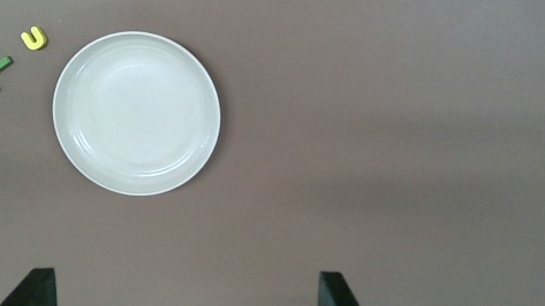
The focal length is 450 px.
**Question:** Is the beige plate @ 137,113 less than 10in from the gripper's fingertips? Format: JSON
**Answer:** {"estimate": false}

